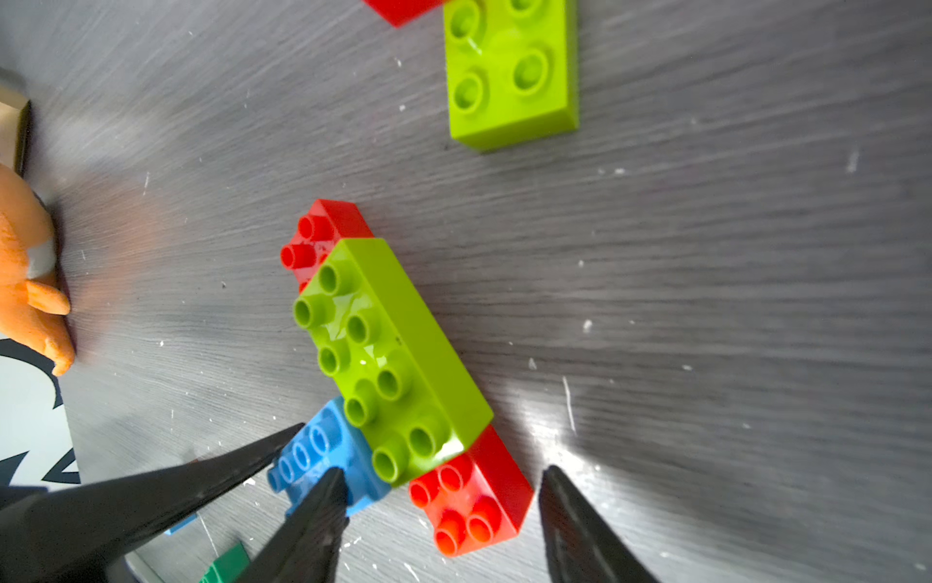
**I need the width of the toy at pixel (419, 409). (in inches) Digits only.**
1.5

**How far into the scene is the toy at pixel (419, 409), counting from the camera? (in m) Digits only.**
0.093

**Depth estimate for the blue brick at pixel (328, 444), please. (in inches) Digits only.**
4.0

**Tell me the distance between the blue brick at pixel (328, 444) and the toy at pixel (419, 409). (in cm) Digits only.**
3.3

